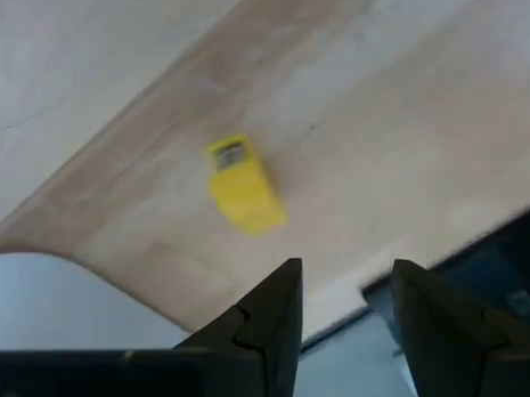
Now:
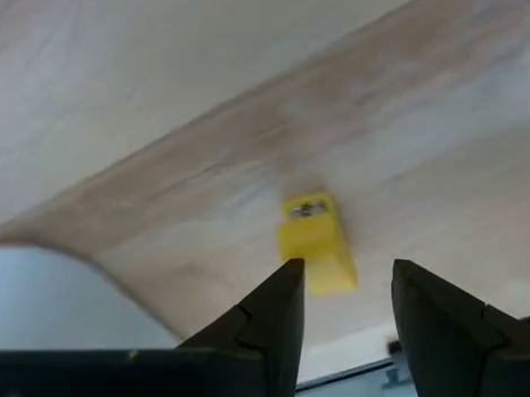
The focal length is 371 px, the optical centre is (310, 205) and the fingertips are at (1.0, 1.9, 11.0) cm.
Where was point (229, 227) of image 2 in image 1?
[179, 199]
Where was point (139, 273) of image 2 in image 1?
[115, 260]
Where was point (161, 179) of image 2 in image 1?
[112, 167]
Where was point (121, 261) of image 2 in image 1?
[96, 252]
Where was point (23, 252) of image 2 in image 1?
[10, 260]
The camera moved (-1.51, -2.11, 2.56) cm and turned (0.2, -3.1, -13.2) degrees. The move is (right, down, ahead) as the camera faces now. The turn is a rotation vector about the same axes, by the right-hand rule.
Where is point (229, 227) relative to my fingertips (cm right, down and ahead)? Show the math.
Match in image 1: (179, 199)
Lens distortion: small
Corrected for the turn = (179, 199) rotated by (-0.2, 3.1, 13.2) degrees = (206, 173)
Disparity in y = 173 - 227 = -54 px
Pixels from centre = 173 - 205 = -32 px
Depth = (focal length * move down - pixels from centre * move ahead) / disparity = (371 * (-2.11) - (-32) * 2.56) / (-54) = (-782.81 - (-81.92)) / (-54) = -700.89 / (-54) = 13.0 cm
Right of the camera = (x - centre x) * depth / focal length = (229 - 310) * 13.0 / 371 = -2.8 cm
Down from the camera = (y - centre y) * depth / focal length = (227 - 205) * 13.0 / 371 = 0.8 cm
From the fingertips = (right, down, depth) - fingertips = (-2.8, 0.8, 13.0) - (1.0, 1.9, 11.0) = (-3.8, -1.1, 2.0) cm
Between the fingers? no
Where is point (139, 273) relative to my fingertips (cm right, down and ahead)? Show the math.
Match in image 1: (115, 260)
Lens distortion: small
Corrected for the turn = (115, 260) rotated by (-0.2, 3.1, 13.2) degrees = (132, 217)
Disparity in y = 217 - 273 = -56 px
Pixels from centre = 217 - 205 = 12 px
Depth = (focal length * move down - pixels from centre * move ahead) / disparity = (371 * (-2.11) - 12 * 2.56) / (-56) = (-782.81 - 30.72) / (-56) = -813.53 / (-56) = 14.5 cm
Right of the camera = (x - centre x) * depth / focal length = (139 - 310) * 14.5 / 371 = -6.7 cm
Down from the camera = (y - centre y) * depth / focal length = (273 - 205) * 14.5 / 371 = 2.7 cm
From the fingertips = (right, down, depth) - fingertips = (-6.7, 2.7, 14.5) - (1.0, 1.9, 11.0) = (-7.7, 0.8, 3.5) cm
Between the fingers? no
